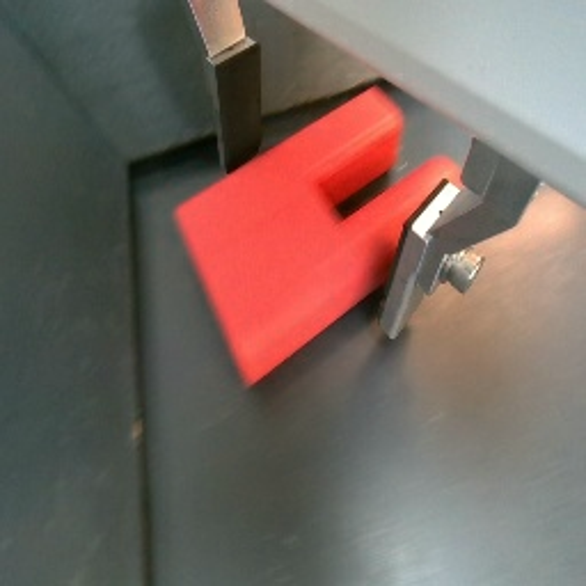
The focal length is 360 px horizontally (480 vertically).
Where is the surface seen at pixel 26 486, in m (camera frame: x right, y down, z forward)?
(-0.067, 0.037, 0.092)

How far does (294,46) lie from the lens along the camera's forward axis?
18.0cm

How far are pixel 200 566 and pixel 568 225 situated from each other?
0.179 meters

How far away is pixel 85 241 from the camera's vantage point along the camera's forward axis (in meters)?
0.138

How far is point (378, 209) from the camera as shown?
5.33 inches

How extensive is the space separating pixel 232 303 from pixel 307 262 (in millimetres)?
28

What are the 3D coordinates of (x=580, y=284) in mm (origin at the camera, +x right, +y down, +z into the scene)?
(118, -3, 143)

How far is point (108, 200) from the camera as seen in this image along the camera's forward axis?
6.18 inches

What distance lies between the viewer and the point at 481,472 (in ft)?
0.380

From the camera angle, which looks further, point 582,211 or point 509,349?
point 582,211

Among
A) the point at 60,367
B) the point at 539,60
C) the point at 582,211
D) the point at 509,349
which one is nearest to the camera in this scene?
the point at 539,60

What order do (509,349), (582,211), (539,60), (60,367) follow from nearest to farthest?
1. (539,60)
2. (60,367)
3. (509,349)
4. (582,211)

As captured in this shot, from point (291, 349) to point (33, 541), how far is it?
3.17 inches

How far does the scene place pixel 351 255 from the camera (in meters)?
0.128

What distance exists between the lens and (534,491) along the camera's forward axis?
0.370 ft

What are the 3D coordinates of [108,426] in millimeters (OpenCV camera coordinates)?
(-57, 32, 114)

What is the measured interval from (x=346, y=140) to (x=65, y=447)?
5.14 inches

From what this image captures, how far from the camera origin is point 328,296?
0.410 feet

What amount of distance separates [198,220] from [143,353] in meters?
0.045

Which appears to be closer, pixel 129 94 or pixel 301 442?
pixel 301 442

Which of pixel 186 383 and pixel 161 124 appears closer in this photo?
pixel 186 383

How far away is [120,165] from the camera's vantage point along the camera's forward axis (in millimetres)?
172

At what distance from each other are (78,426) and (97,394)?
1.0 centimetres
